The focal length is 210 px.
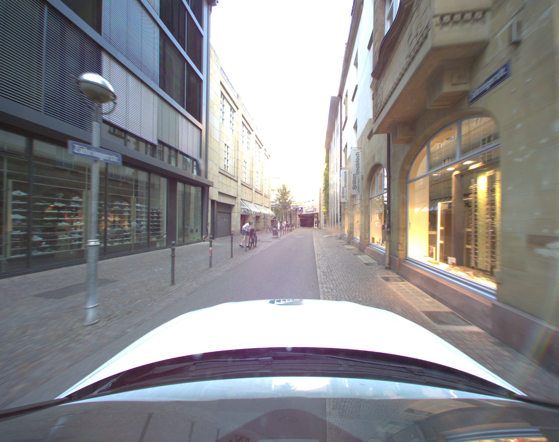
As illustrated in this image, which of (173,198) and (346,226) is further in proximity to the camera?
(346,226)

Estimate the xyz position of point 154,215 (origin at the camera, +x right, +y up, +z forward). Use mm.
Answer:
(-6395, 184, 10392)

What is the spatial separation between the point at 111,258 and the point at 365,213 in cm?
1065

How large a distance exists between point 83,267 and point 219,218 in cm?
1243

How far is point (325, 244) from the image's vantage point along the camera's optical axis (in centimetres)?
1365

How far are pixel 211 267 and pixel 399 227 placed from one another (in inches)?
233

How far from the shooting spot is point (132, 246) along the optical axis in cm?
1070

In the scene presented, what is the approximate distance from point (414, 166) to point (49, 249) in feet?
39.8

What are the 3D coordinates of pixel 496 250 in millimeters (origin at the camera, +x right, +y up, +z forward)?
(2734, -389, 2684)

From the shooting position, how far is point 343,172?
14.2m

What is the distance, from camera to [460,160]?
3672 mm

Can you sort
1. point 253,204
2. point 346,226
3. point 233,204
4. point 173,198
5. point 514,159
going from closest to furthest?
1. point 514,159
2. point 173,198
3. point 346,226
4. point 233,204
5. point 253,204

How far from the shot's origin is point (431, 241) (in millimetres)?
6098

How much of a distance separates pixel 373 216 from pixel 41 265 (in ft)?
38.5

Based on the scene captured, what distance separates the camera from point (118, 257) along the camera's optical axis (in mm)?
8134

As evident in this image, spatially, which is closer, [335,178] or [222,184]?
[222,184]

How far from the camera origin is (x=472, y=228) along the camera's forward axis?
3.73 metres

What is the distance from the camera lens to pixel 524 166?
2344mm

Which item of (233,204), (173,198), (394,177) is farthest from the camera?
(233,204)

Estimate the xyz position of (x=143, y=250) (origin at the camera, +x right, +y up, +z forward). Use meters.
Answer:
(-6.33, -1.38, 9.48)

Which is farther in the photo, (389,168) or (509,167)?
(389,168)

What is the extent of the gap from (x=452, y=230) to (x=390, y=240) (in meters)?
2.20

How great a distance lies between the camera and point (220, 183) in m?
17.4
